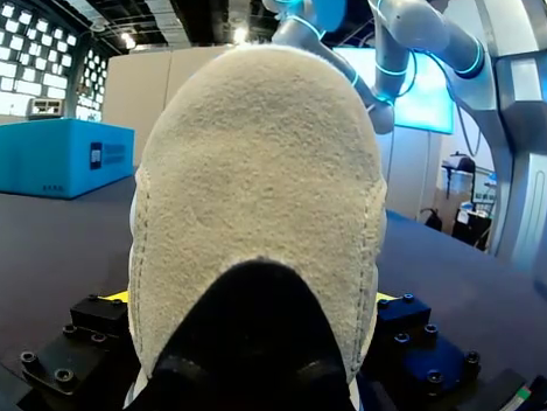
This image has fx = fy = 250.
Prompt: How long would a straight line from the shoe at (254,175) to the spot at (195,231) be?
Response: Around 2 cm.

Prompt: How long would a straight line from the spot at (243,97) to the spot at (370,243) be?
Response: Around 6 cm.

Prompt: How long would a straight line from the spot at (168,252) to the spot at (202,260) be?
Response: Around 1 cm.

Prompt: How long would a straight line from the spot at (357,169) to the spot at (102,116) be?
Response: Around 296 cm.

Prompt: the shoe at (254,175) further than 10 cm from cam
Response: No.

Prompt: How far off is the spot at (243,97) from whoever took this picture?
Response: Around 6 cm.

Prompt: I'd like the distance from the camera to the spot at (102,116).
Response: Around 211 cm.

